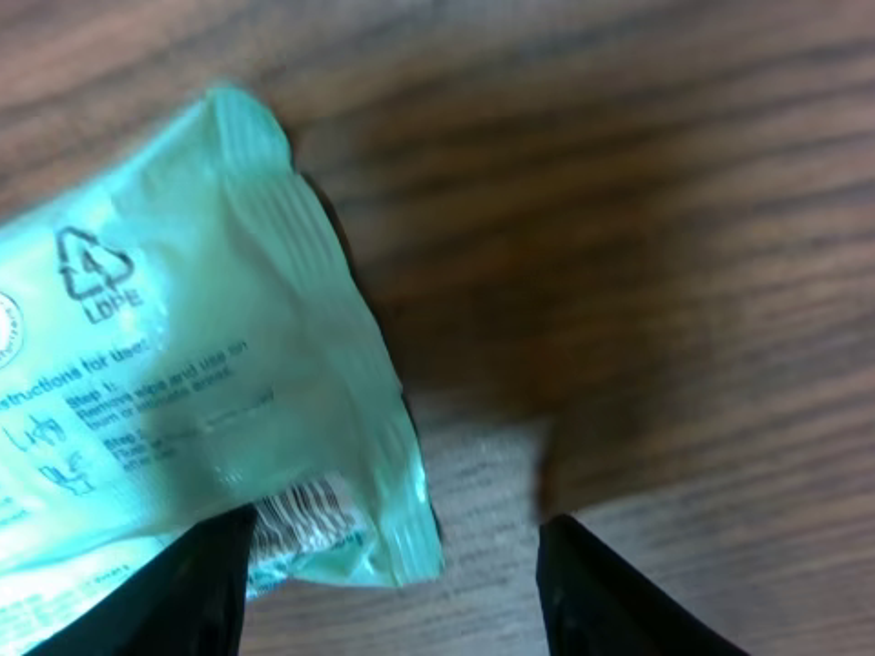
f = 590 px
How much distance separates the camera from the pale green soft-plastic wipes pack?
A. 4.9 cm B. 9.2 cm
Answer: B. 9.2 cm
Is the pale green soft-plastic wipes pack on the gripper's right or left side?
A. left B. right
Answer: A. left
